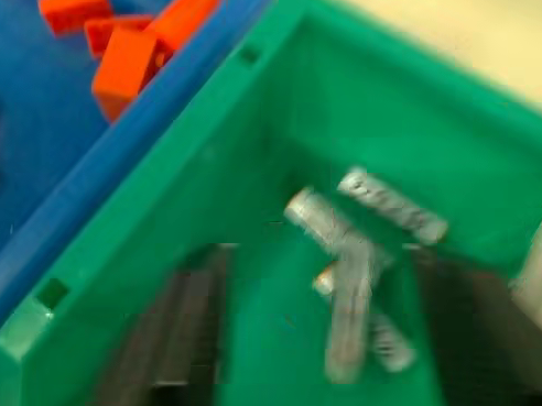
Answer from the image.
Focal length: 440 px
Determine the distance from the spot at (173,152) to the spot at (41,40). Give it in centimetres. Digits only. 16.4
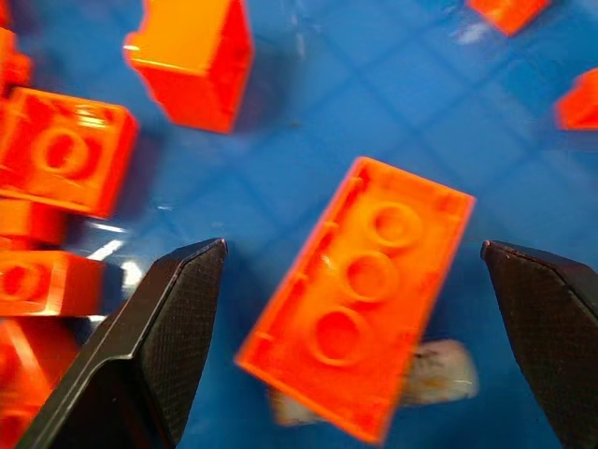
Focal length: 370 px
Determine the distance from the spot at (425,173) to the spot at (496,247). Give it in centimetres. Digits only. 3.5
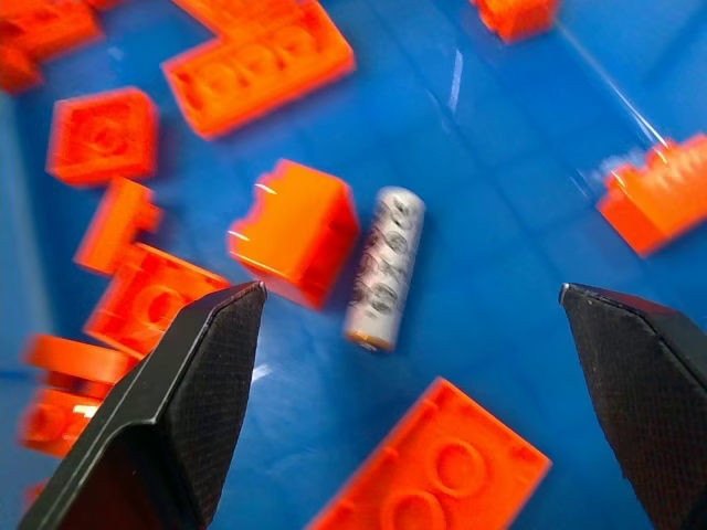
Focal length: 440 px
Determine the distance from the spot at (637,421) to the spot at (185,456). Give it in centimetres. Digits only. 7.3
